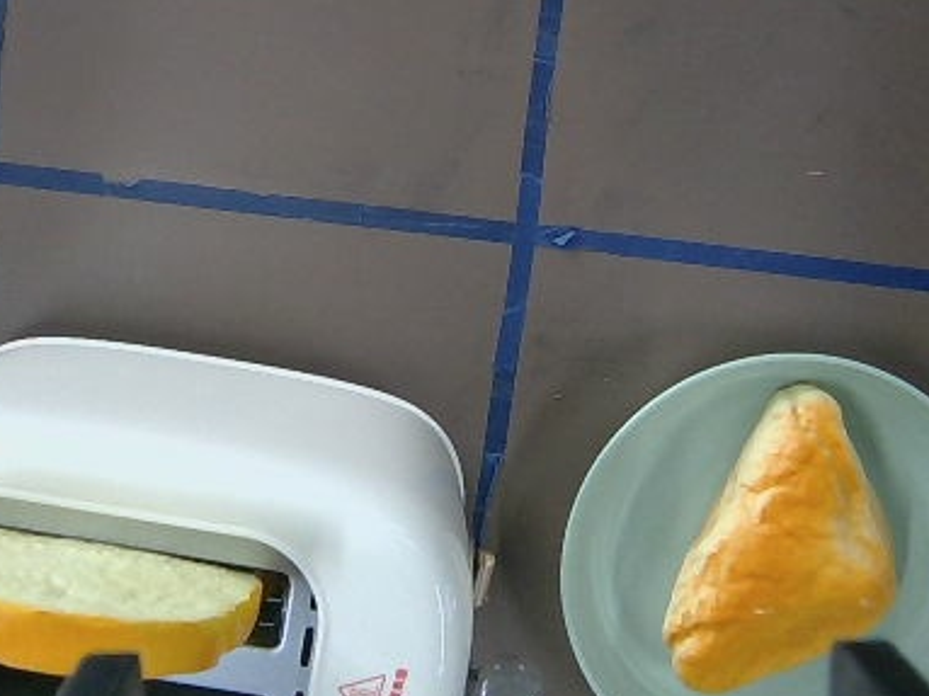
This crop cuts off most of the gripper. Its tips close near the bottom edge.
Q: Please report the left/right offset of the toaster at (124, 435) from the gripper. [centimetres]
A: Left: 10.2 cm
Q: Along the gripper's pointing direction, would the toaster at (124, 435) lie beyond a 30 cm advance?
A: No
